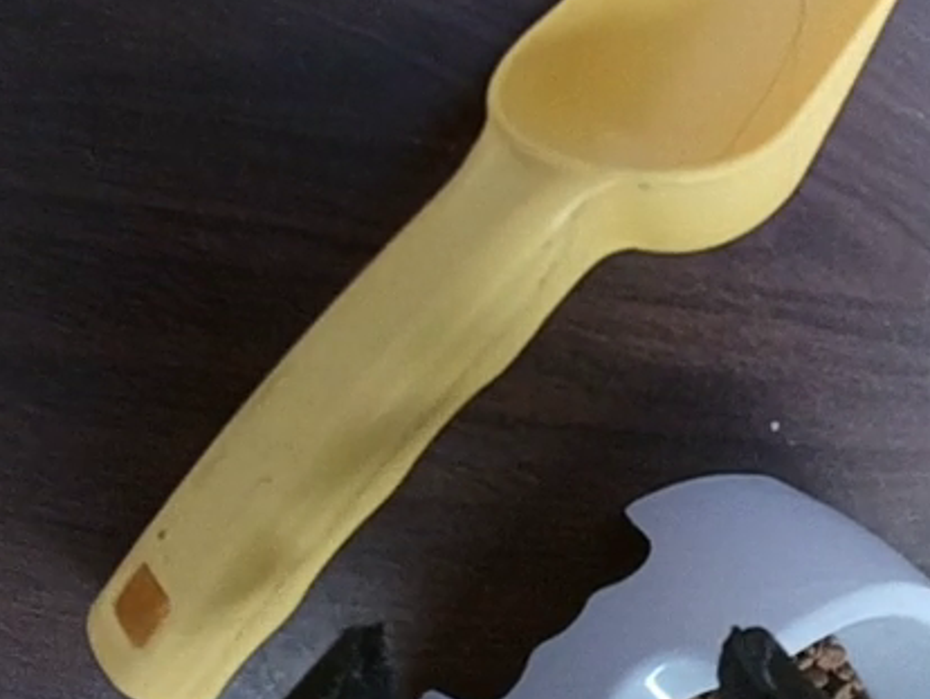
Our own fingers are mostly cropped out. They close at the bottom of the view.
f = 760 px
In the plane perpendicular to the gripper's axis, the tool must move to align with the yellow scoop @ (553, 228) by 0.1 cm to the left and 4.7 cm up.
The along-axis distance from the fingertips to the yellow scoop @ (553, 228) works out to 4.2 cm.
